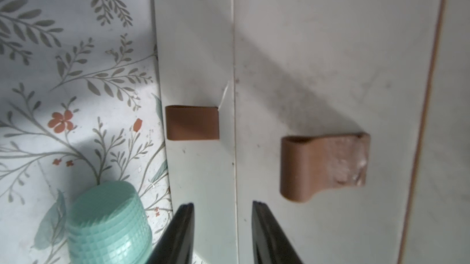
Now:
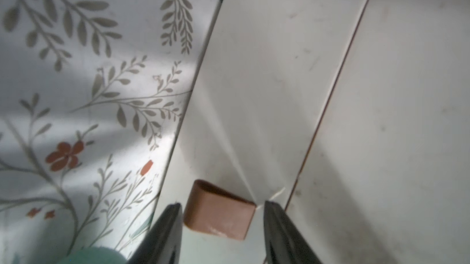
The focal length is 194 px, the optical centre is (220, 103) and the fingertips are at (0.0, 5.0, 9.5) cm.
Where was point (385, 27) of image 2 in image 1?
out of view
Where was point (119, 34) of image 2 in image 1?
[60, 28]
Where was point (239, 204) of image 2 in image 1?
[203, 110]
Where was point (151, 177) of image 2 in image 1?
[146, 132]
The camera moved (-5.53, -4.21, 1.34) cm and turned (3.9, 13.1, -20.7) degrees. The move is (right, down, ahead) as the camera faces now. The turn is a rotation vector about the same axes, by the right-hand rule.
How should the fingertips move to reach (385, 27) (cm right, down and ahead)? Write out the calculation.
Match in image 1: out of view, so can't triangulate
Depth by eye ≈ 7.7 cm
Right of the camera ≈ 6.5 cm
Down from the camera ≈ -2.8 cm
From the fingertips = (right, down, depth) - fingertips = (6.5, -2.8, 7.7) - (0.0, 5.0, 9.5) = (6.5, -7.8, -1.8) cm
Would the fingertips close on that exact spot? no
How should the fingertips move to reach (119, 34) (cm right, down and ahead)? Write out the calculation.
Match in image 1: (60, 28)
Lens distortion: small
With the camera's turn undone = (60, 28) rotated by (-3.9, -13.1, 20.7) degrees = (23, -43)
Disparity in x = 23 - 119 = -96 px
Pixels from centre = 23 - 220 = -197 px
Depth = (focal length × move right - pixels from centre × move ahead) / disparity = (194 × (-5.53) - (-197) × 1.34) / (-96) = (-1072.82 - (-263.98)) / (-96) = -808.84 / (-96) = 8.4 cm
Right of the camera ≈ -4.4 cm
Down from the camera ≈ -2.8 cm
From the fingertips = (right, down, depth) - fingertips = (-4.4, -2.8, 8.4) - (0.0, 5.0, 9.5) = (-4.4, -7.8, -1.1) cm
Would the fingertips close on that exact spot? no
